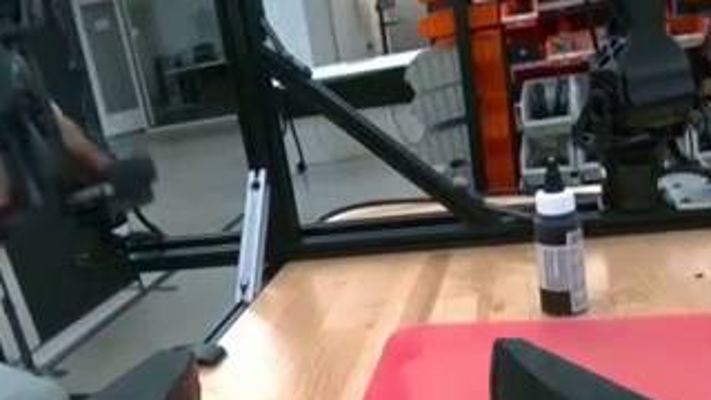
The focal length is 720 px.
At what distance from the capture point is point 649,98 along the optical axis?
63.2 centimetres

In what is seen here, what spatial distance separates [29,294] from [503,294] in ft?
5.616

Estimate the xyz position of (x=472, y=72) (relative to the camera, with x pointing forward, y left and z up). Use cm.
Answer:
(211.8, -32.2, 36.0)

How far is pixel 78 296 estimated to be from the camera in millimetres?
2141

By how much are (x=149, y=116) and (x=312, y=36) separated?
3.184 ft

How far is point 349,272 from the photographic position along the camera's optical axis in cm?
71.5

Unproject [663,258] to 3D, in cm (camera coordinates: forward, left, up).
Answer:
(63.1, -25.5, -5.1)

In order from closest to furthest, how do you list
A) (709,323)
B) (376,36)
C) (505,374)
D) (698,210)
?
(505,374) < (709,323) < (698,210) < (376,36)

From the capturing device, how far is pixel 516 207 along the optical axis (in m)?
0.715

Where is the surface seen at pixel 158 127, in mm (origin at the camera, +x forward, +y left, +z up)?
(3844, 1078, 390)

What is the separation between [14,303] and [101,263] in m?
1.288

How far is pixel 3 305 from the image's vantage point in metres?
1.860

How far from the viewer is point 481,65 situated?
2.119 metres

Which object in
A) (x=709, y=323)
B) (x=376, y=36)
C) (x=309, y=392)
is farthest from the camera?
(x=376, y=36)

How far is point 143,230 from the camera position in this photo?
810mm

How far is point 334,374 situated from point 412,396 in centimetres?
10.4

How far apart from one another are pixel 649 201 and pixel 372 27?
316.9 cm

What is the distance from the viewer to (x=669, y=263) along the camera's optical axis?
0.619 metres

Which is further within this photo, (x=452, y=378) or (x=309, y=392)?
(x=309, y=392)

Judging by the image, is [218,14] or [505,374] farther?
[218,14]

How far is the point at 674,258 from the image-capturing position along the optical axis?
0.627 m

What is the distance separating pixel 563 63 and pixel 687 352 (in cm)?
175.9
